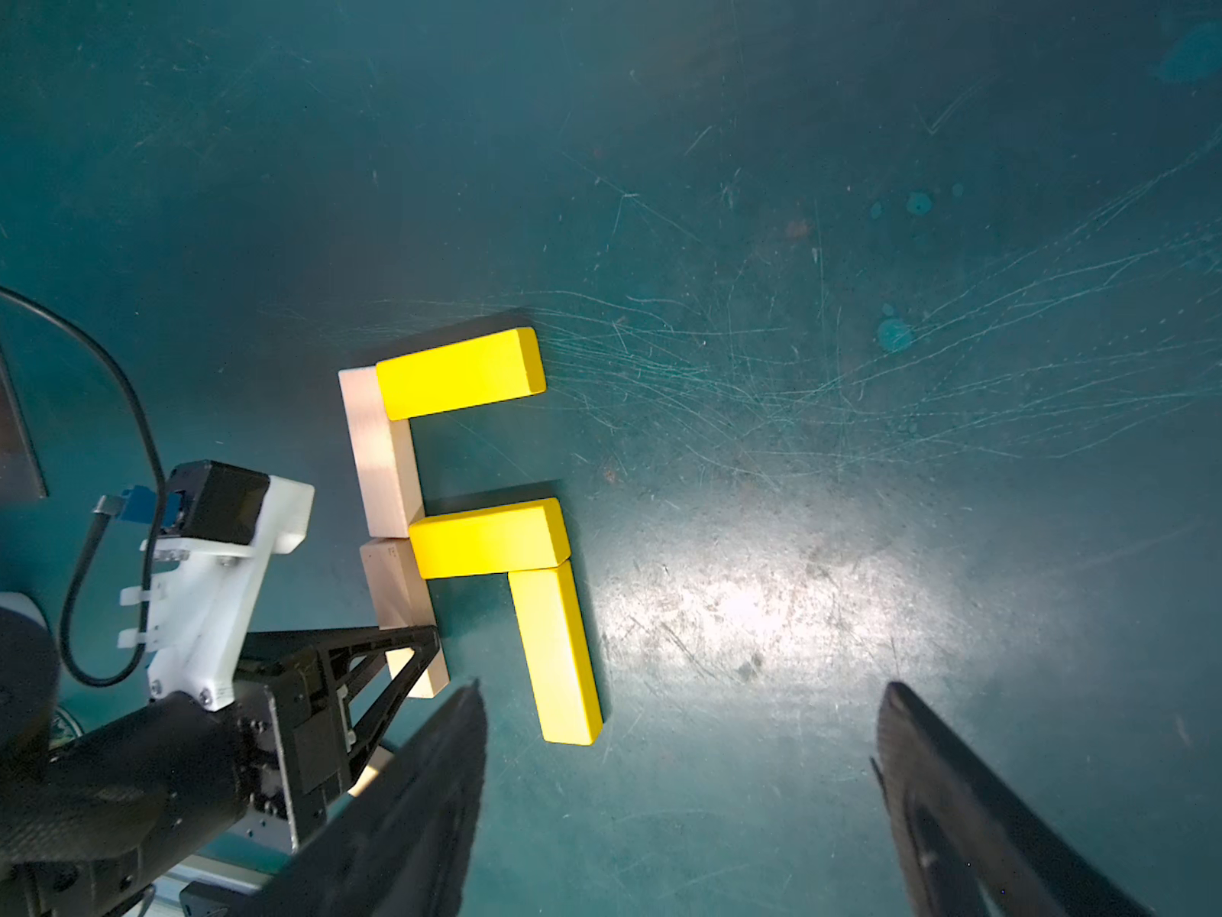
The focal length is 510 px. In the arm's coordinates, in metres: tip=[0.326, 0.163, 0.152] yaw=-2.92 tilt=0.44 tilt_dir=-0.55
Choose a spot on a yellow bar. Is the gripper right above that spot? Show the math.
Yellow bar: at (460, 373)
Spot straight below the gripper: (774, 518)
Gap right in the picture ≈ -0.151 m
Gap up in the picture ≈ 0.058 m
Picture right, in the arm's axes = (cos(yaw), sin(yaw)) = (cos(-2.92), sin(-2.92)) = (-0.976, -0.220)
Picture up, in the arm's axes = (-sin(yaw), cos(yaw)) = (0.220, -0.976)
Move = gap right × picture right + gap up × picture up = -0.151 × (-0.976, -0.220) + 0.058 × (0.220, -0.976) = (0.160, -0.023) m
Target = tip + move = (0.326, 0.163) + (0.160, -0.023) = (0.486, 0.140) m
Length of the move = √(0.160² + (-0.023)²) = 0.162 m
Lined up (within 0.02 m)? 0.162 ≥ 0.02, so no
